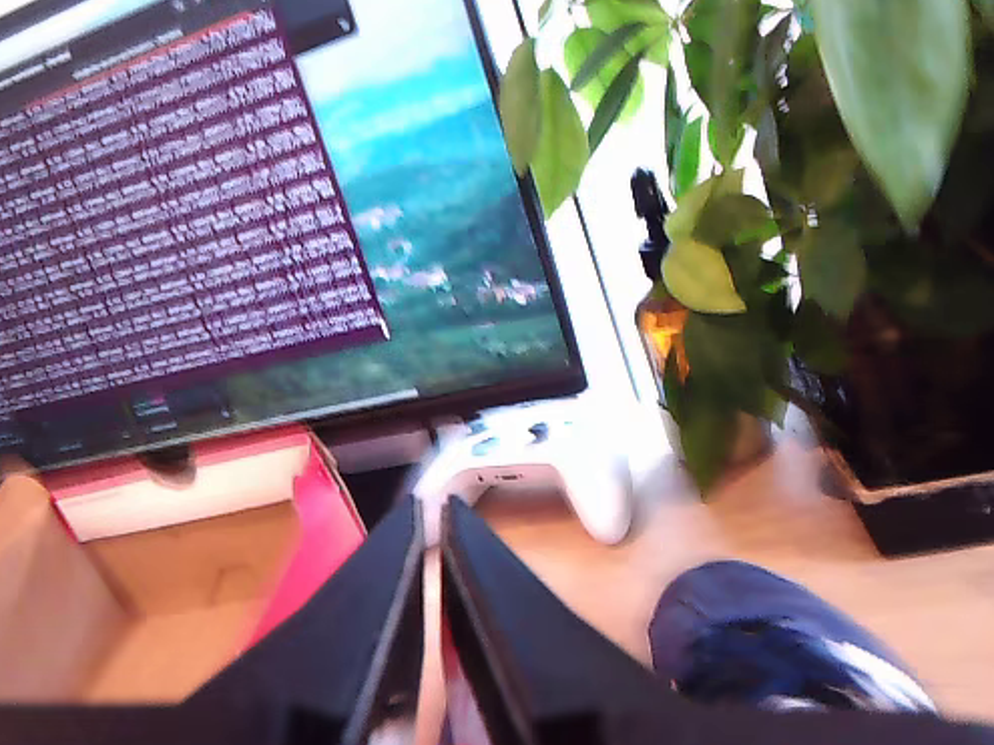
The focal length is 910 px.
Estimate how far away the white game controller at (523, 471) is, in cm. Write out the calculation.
True span ≈ 14.1 cm
Edge pixels: (422, 471), (627, 471)
Apparent span = 627 − 422 = 205 px
Distance = focal length × true span / apparent span = 910 × 14.1 / 205 = 62.6 cm
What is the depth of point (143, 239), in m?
0.547
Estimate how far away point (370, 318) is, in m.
0.518
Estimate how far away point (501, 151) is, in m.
0.465
